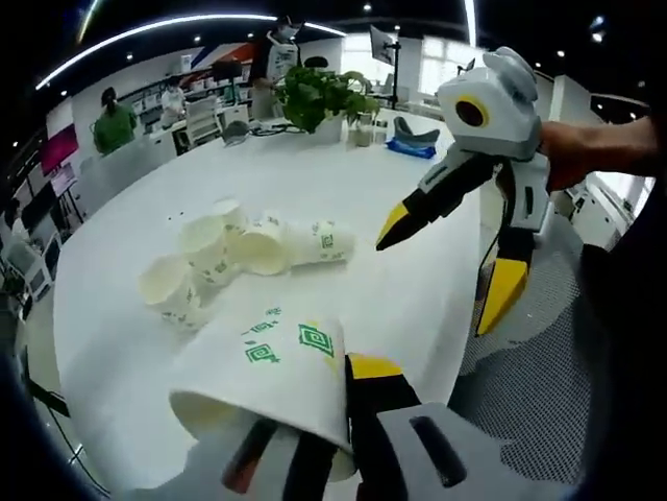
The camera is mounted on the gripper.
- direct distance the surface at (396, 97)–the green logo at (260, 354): 2442 millimeters.
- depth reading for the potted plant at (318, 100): 597 millimeters.
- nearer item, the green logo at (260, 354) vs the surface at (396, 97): The green logo at (260, 354).
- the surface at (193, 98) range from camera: 3061 millimeters.
